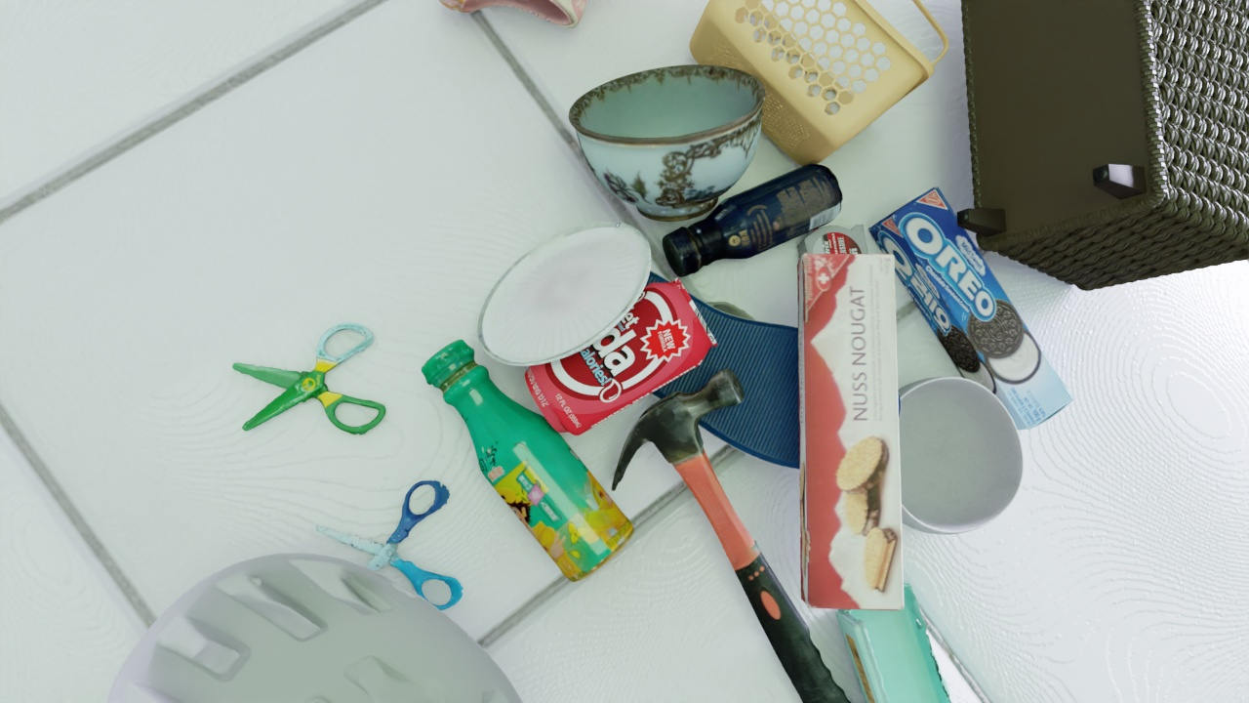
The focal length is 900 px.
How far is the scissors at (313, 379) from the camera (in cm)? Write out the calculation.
Edge pixels: (246, 421), (382, 420)
Real size across the line of sight ~ 11.0 cm
Size in pixels = sqrt((382 - 246)**2 + (421 - 420)**2) = 136 px
Distance = focal length * real size / size in pixels = 900 * 11.0 / 136 = 72.8 cm
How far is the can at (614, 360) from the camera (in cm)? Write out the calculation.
Edge pixels: (538, 408), (697, 310)
Real size across the line of sight ~ 14.8 cm
Size in pixels = sqrt((697 - 538)**2 + (408 - 310)**2) = 187 px
Distance = focal length * real size / size in pixels = 900 * 14.8 / 187 = 71.2 cm
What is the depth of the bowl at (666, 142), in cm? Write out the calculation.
Edge pixels: (568, 115), (762, 115)
Real size across the line of sight ~ 16.2 cm
Size in pixels = 762 - 568 = 194 px
Distance = focal length * real size / size in pixels = 900 * 16.2 / 194 = 75.2 cm
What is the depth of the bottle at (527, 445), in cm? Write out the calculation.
Edge pixels: (437, 352), (606, 558)
Real size across the line of sight ~ 21.3 cm
Size in pixels = sqrt((606 - 437)**2 + (558 - 352)**2) = 266 px
Distance = focal length * real size / size in pixels = 900 * 21.3 / 266 = 72.1 cm
